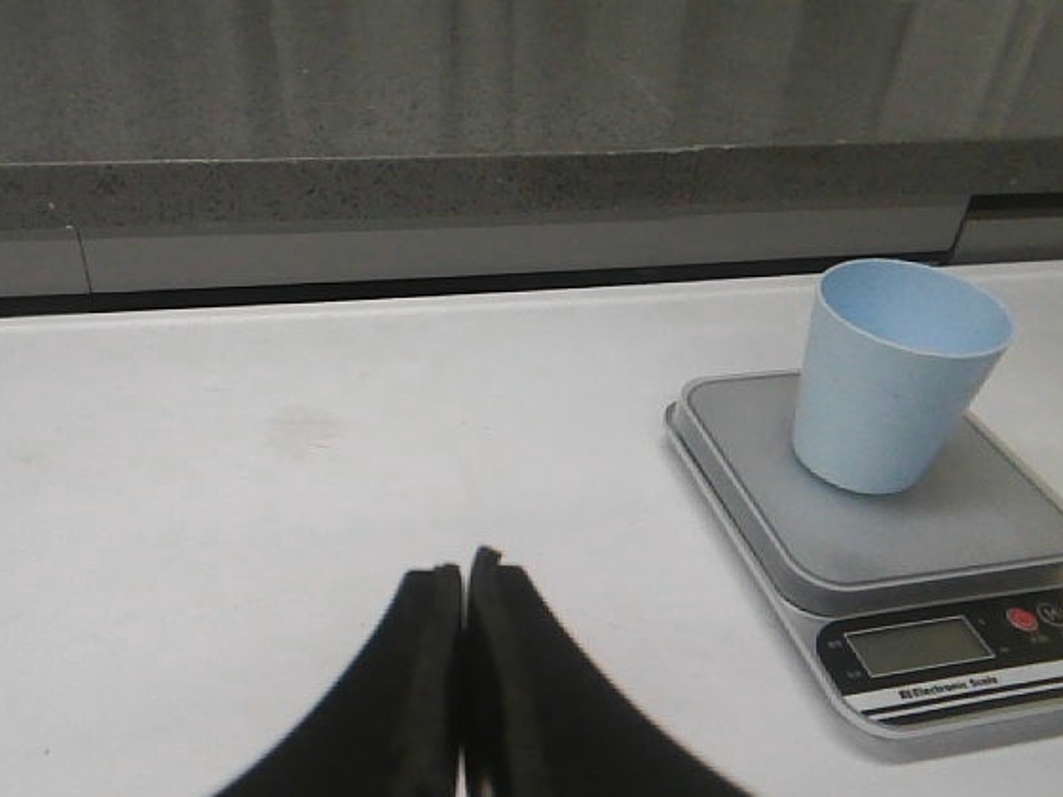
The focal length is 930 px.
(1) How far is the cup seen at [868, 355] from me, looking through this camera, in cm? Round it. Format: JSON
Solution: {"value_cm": 37}
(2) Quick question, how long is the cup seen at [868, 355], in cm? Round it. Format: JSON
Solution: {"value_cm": 10}
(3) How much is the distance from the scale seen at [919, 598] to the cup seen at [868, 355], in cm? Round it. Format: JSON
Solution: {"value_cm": 10}
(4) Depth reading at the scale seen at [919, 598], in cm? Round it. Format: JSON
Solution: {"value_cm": 38}
